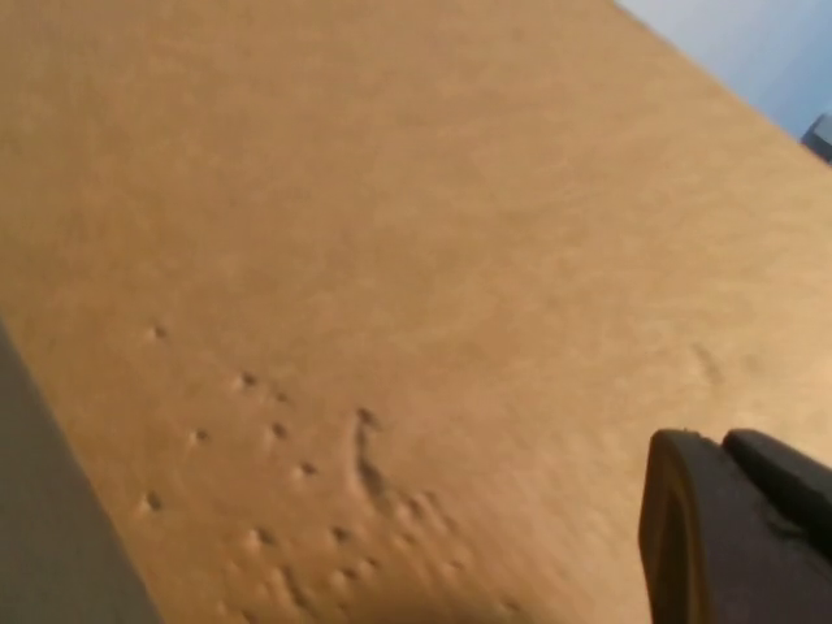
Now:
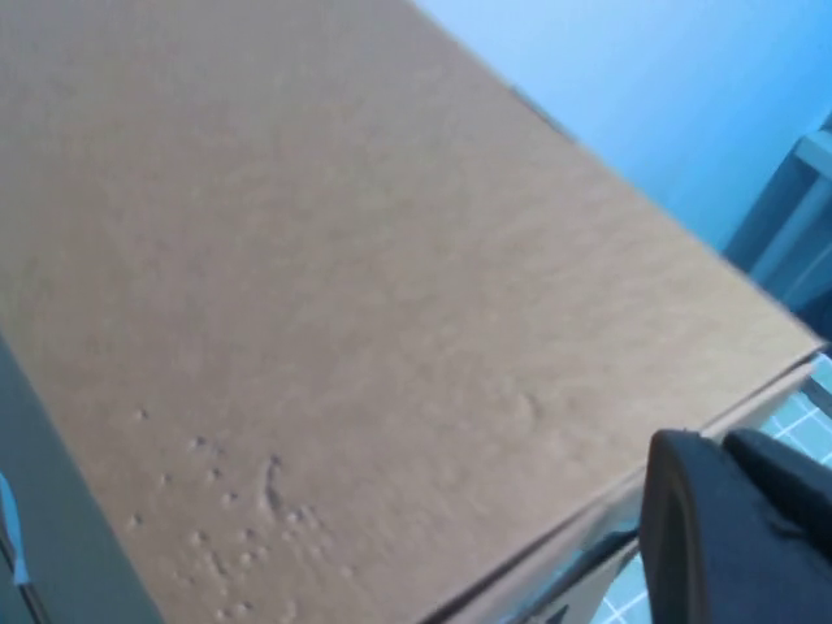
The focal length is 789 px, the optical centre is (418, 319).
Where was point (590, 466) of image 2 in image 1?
hidden
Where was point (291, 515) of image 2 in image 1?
[402, 507]
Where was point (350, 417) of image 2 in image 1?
[465, 362]
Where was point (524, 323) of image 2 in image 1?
[668, 253]
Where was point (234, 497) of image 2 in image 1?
[309, 472]
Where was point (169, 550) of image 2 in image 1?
[208, 561]
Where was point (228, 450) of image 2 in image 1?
[292, 398]
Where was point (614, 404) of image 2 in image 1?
[805, 368]
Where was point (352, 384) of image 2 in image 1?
[460, 315]
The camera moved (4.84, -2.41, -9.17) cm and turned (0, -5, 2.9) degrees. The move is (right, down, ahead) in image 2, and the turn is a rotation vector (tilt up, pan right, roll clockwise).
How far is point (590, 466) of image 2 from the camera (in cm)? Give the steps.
In image 1: hidden, so can't triangulate
Estimated depth ≈ 27.0 cm
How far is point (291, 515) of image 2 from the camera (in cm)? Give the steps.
In image 1: (402, 507)
Lens distortion: small
Corrected for the turn = (402, 507) rotated by (0, 5, -2.9) degrees = (480, 506)
Disparity in x = 480 − 291 = 189 px
Pixels from centre = 480 − 418 = 62 px
Depth = (focal length × move right − pixels from centre × move ahead) / disparity = (789 × 4.84 − 62 × (-9.17)) / 189 = (3818.76 − (-568.54)) / 189 = 4387.3 / 189 = 23.2 cm
